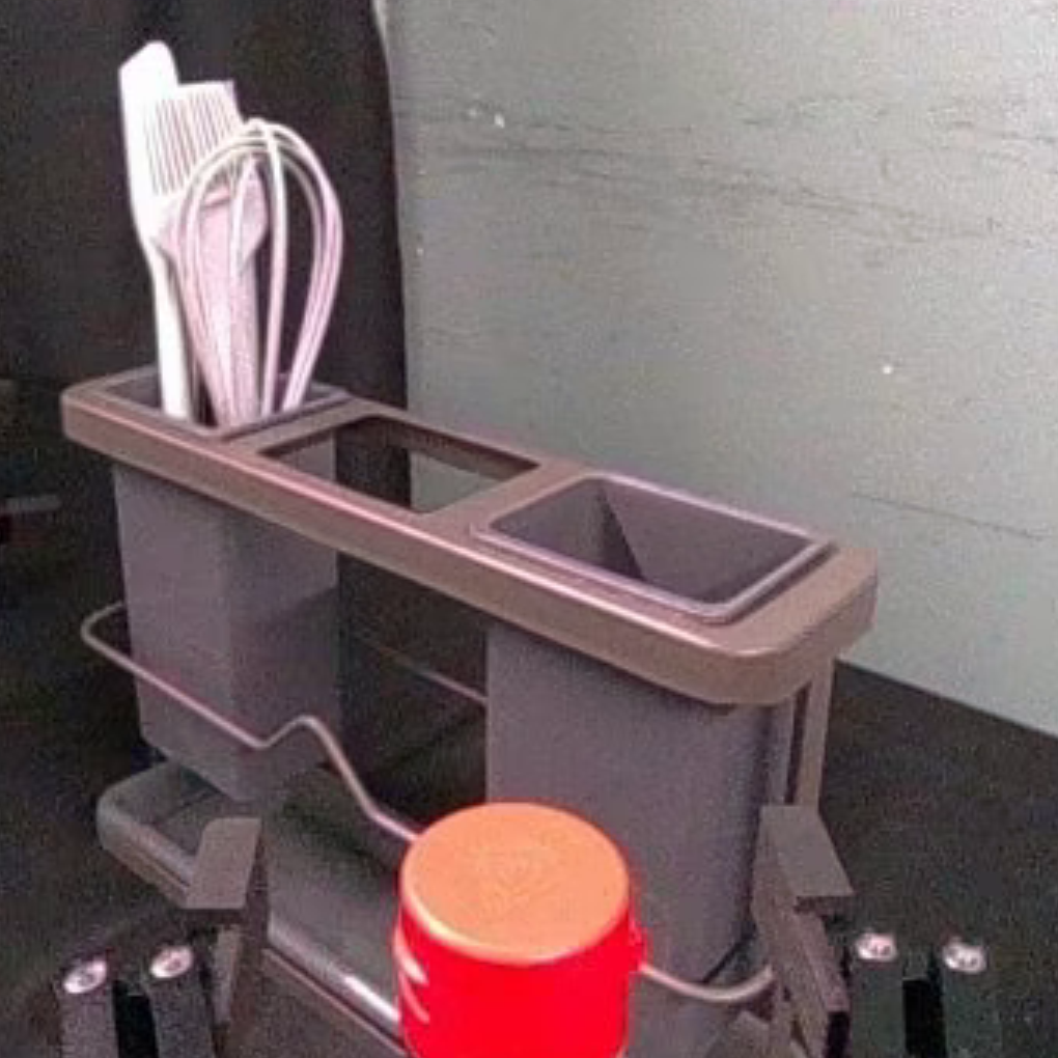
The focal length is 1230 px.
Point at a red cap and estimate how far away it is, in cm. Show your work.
Pixel: (514, 947)
Endpoints: (393, 953), (642, 953)
Span in the image = 642 - 393 = 249 px
Real span ~ 2.6 cm
Distance from the camera = focal length * real span / span in the image = 1230 * 2.6 / 249 = 12.8 cm
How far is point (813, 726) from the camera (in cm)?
24.8
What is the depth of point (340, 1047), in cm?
33.2
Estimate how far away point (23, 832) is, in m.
0.42
